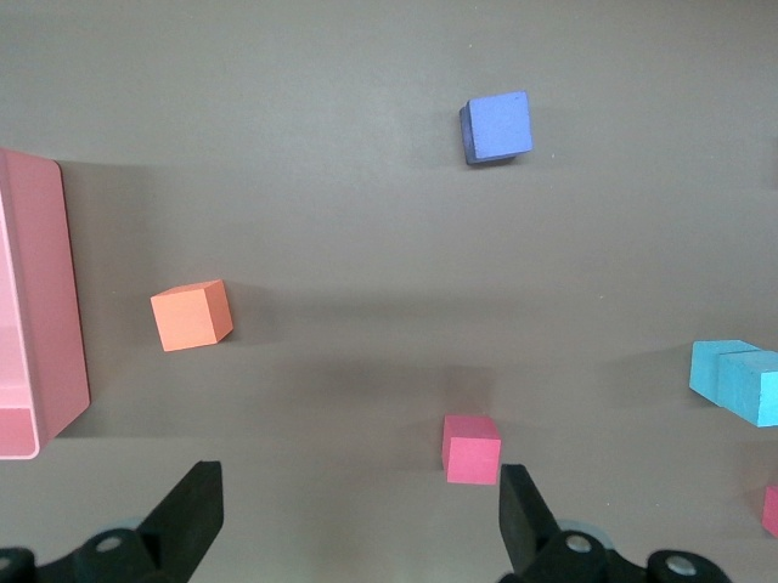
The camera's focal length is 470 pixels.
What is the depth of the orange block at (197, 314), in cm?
50.2
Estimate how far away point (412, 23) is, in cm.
50.7
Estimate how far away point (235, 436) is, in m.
0.601
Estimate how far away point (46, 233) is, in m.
0.500
